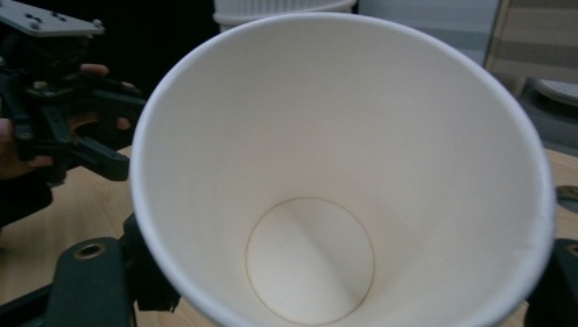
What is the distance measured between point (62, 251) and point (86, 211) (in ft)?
0.219

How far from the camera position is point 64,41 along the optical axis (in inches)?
9.41

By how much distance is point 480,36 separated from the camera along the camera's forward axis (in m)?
1.243

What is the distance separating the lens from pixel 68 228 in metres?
0.369

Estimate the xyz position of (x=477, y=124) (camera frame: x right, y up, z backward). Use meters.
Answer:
(0.047, 0.010, -0.073)

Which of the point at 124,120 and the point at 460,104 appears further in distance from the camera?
the point at 124,120

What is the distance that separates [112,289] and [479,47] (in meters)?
1.568

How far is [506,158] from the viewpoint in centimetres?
6.6

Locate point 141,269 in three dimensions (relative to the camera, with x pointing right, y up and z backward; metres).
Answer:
(-0.033, -0.024, -0.065)

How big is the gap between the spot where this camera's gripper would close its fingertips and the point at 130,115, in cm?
24.7

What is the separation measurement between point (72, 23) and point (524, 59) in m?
1.522

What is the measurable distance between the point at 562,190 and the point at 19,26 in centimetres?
52.0

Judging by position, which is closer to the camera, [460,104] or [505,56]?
[460,104]

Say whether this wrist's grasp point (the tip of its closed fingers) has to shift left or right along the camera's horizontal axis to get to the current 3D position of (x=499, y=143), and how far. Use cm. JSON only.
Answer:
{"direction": "right", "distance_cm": 4.0}

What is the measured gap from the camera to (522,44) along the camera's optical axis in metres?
1.187

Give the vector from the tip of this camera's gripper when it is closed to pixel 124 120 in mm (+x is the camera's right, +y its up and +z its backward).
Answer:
(-171, 49, -180)

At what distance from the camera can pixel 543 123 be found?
1454 mm

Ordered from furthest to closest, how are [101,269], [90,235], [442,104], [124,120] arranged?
[90,235], [124,120], [442,104], [101,269]

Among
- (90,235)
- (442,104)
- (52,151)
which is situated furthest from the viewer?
(90,235)

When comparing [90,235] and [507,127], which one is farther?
[90,235]

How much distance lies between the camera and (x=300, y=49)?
0.090 m

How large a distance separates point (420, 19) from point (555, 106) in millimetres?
902

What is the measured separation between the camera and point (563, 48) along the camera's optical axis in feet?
3.621

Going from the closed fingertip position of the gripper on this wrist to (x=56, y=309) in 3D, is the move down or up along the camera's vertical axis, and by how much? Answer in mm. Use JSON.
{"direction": "down", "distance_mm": 18}

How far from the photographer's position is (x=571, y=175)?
1.109 feet

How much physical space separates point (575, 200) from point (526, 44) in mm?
1206

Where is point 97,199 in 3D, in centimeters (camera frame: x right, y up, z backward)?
(-26.8, -5.1, -41.4)
